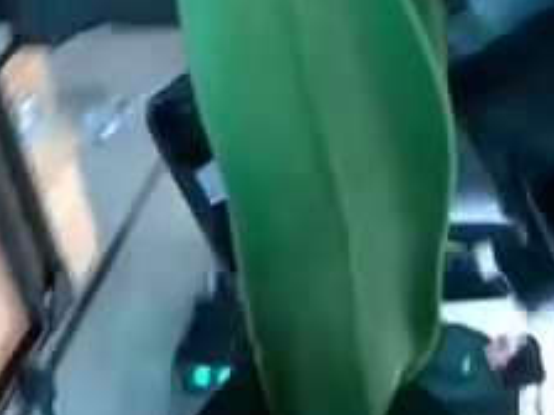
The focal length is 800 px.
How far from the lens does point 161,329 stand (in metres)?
3.598

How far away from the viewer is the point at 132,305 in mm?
3277

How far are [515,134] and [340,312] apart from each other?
0.413 ft

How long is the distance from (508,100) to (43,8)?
515 millimetres

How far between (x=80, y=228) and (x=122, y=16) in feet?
1.254

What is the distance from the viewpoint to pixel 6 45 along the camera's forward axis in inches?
29.73

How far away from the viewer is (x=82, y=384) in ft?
9.426

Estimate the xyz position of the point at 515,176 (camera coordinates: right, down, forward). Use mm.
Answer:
(57, -7, 199)

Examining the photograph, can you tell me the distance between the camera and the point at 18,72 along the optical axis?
80.3 cm

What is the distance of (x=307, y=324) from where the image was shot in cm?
8.4

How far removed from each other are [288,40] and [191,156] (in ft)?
0.496

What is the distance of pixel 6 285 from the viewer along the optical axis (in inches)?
32.09

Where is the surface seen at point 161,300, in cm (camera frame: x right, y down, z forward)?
(-52.6, 42.0, 359.7)

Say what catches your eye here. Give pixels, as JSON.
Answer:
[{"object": "green leaf", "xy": [315, 169]}]

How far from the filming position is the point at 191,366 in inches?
151.83
